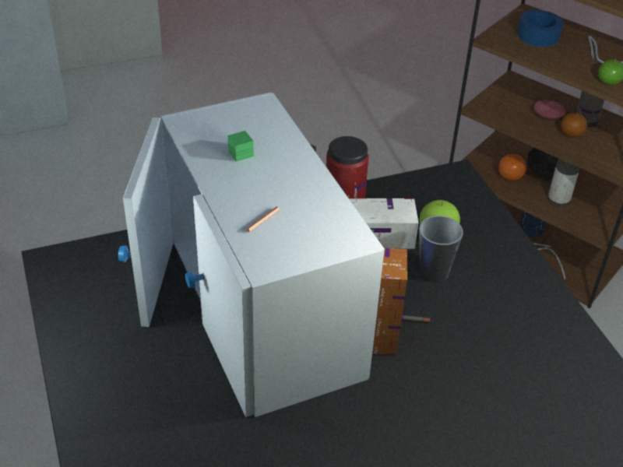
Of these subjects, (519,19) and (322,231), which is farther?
(519,19)

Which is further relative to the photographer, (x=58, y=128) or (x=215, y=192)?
(x=58, y=128)

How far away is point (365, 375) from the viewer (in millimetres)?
1517

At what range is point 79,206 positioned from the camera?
9.814 ft

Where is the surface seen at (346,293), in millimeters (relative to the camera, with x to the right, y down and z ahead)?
(53, 89, 1356)

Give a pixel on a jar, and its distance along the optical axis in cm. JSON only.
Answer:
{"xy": [349, 165], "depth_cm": 175.6}

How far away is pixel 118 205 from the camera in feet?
9.84

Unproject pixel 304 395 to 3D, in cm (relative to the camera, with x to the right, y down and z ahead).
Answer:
(-1.2, 26.3, 148.0)

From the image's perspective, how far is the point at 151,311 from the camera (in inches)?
63.16

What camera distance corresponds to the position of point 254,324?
1.31 m

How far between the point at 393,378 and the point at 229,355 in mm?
284

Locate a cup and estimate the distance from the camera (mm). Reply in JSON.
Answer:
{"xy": [436, 254], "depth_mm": 1641}

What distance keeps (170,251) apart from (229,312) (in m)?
0.39

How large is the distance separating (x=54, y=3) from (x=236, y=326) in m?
2.42

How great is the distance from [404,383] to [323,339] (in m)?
0.20

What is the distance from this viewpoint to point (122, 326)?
1597 mm

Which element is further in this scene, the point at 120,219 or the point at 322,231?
the point at 120,219

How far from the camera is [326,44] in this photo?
3795 mm

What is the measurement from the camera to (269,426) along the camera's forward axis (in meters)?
1.45
